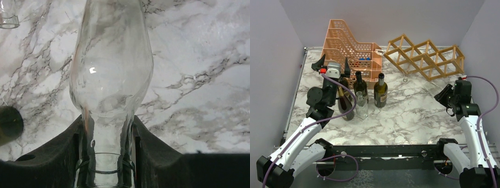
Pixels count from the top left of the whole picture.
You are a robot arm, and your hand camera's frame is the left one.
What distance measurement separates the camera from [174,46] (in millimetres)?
266

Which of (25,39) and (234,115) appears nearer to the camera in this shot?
(234,115)

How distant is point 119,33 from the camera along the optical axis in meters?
0.130

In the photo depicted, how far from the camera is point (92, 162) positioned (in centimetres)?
10.8

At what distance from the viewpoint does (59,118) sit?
1.162 ft

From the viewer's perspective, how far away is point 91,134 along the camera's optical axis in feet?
0.379

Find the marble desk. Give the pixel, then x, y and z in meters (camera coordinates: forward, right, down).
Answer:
(221, 73), at (0.250, 0.119, -0.025)

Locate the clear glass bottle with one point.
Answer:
(110,59)

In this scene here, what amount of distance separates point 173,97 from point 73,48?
17.5cm

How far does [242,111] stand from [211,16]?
120mm

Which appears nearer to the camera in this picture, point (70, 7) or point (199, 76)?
point (199, 76)

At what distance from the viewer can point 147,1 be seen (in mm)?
270

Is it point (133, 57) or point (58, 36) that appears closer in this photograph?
point (133, 57)

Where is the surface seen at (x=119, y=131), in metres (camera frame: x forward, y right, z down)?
(0.119, -0.004, 0.022)

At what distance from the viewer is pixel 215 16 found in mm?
244

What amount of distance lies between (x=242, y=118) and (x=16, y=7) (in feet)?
1.326

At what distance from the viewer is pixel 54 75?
1.131 ft

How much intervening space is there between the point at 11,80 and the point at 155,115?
0.289m

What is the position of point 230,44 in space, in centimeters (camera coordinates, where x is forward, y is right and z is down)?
(24.2, 12.6, -5.9)
